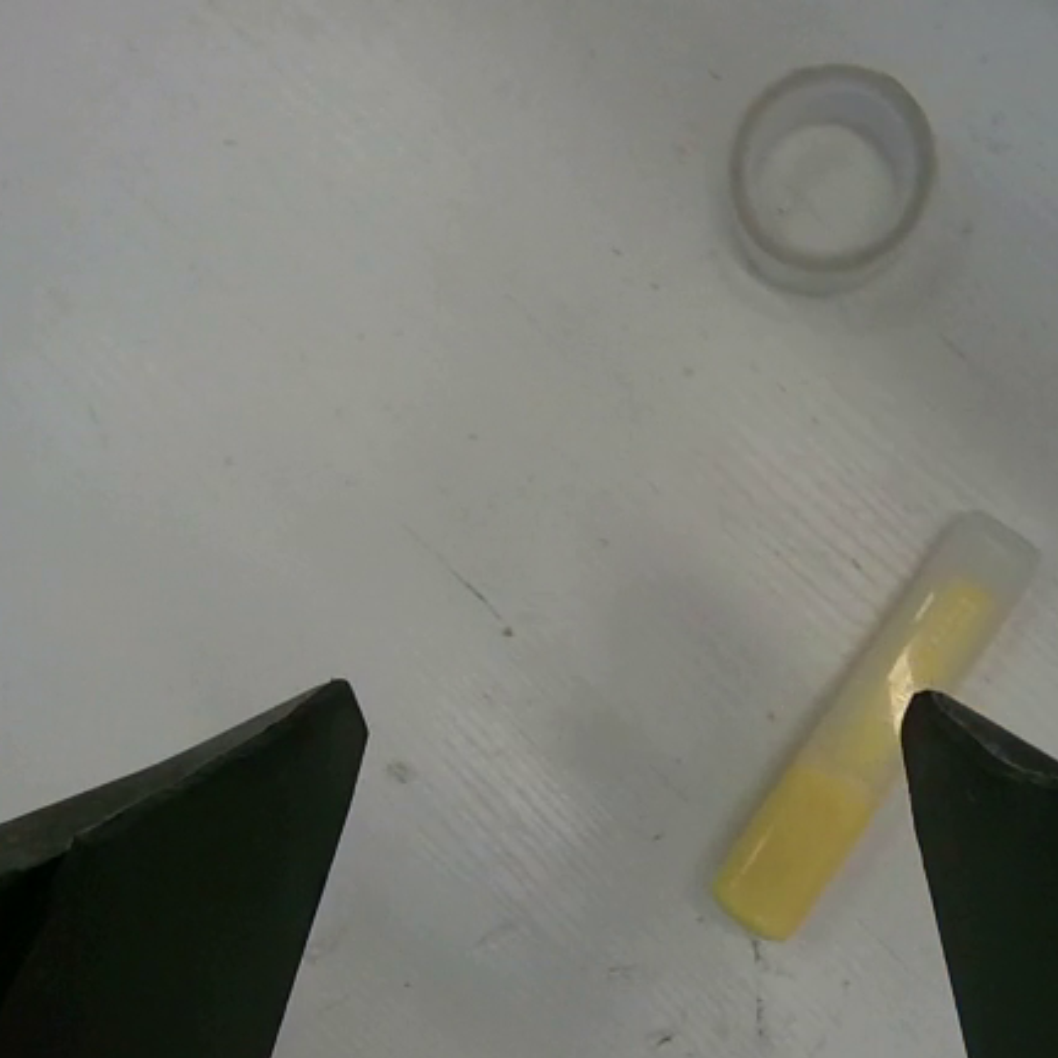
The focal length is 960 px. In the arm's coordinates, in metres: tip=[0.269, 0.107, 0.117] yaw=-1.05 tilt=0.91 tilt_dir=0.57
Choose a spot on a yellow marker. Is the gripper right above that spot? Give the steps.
Yellow marker: pixel (875, 723)
Going straight down, the gripper lands at: (668, 674)
Error right in the image ≈ 0.051 m
Error up in the image ≈ -0.011 m
Image right, in the arm's axes = (cos(yaw), sin(yaw)) = (cos(-1.05), sin(-1.05)) = (0.498, -0.867)
Image up, in the arm's axes = (-sin(yaw), cos(yaw)) = (0.867, 0.498)
Move = error right × image right + error up × image up = 0.051 × (0.498, -0.867) + (-0.011) × (0.867, 0.498) = (0.016, -0.050) m
Target = tip + move = (0.269, 0.107) + (0.016, -0.050) = (0.285, 0.057) m
Length of the move = √(0.016² + (-0.050)²) = 0.052 m
Lined up (within 0.02 m)? 0.052 ≥ 0.02, so no
